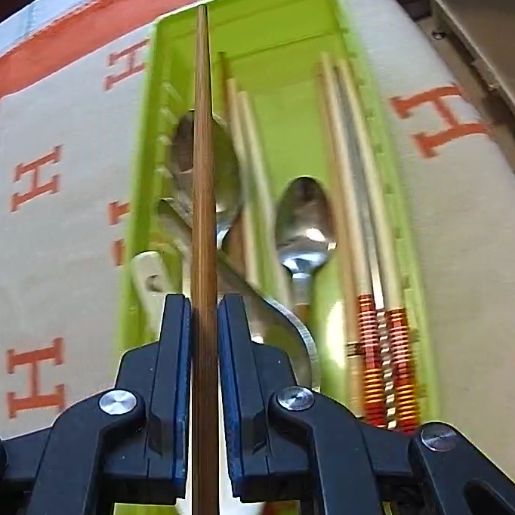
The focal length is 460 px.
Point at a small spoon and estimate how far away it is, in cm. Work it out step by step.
Position in the image: (302, 213)
Edge pixels: (277, 253), (335, 245)
Span in the image = √((335 - 277)² + (253 - 245)²) = 59 px
True span ≈ 2.7 cm
Depth = focal length × true span / span in the image = 460 × 2.7 / 59 = 21.1 cm
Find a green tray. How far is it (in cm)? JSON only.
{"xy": [273, 32], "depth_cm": 28.3}
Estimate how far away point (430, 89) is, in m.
0.23
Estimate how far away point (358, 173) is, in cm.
21.6
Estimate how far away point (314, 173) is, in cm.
23.2
